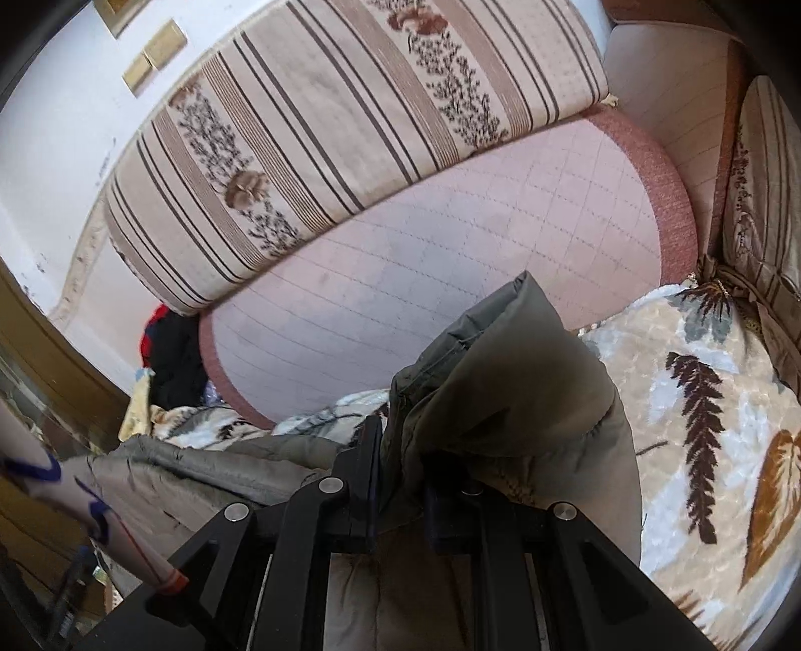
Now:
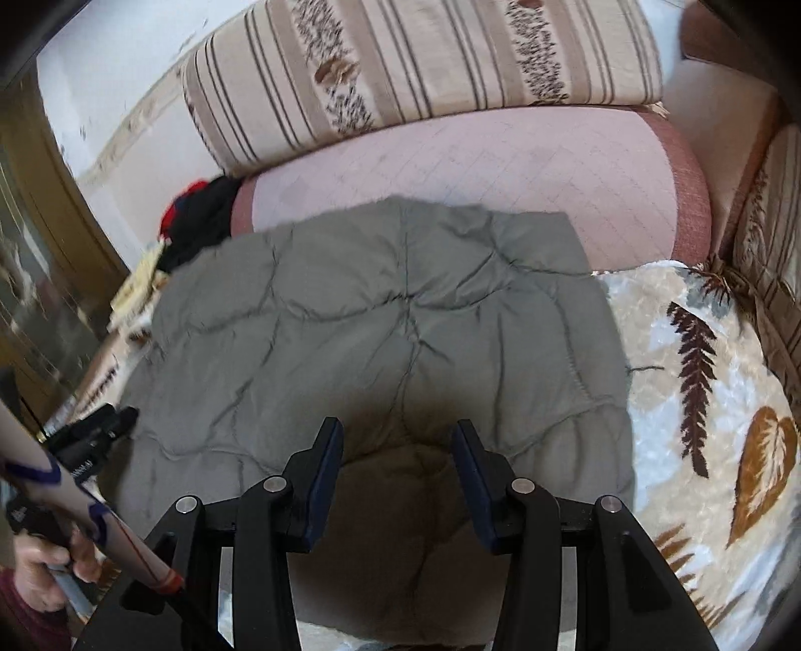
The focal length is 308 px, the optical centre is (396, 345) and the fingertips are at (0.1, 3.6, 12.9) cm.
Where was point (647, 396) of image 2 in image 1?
[650, 481]
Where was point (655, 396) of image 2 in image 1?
[659, 478]
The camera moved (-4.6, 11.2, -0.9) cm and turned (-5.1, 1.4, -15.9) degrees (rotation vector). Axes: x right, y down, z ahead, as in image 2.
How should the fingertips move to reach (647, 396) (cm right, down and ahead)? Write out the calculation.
Same point in image 1: (650, 481)
Lens distortion: too large to triangulate
Depth ≈ 20.5 cm
Right of the camera ≈ 22.4 cm
Down from the camera ≈ 4.6 cm
From the fingertips = (right, down, depth) − fingertips = (22.4, 4.6, 20.5) − (0.1, 3.6, 12.9) = (22.3, 1.0, 7.6) cm
Is that point where the fingertips would close? no
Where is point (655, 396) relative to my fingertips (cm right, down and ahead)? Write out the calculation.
Same point in image 1: (659, 478)
Lens distortion: too large to triangulate
Depth ≈ 20.1 cm
Right of the camera ≈ 23.3 cm
Down from the camera ≈ 4.6 cm
From the fingertips = (right, down, depth) − fingertips = (23.3, 4.6, 20.1) − (0.1, 3.6, 12.9) = (23.2, 1.0, 7.2) cm
Is that point where the fingertips would close? no
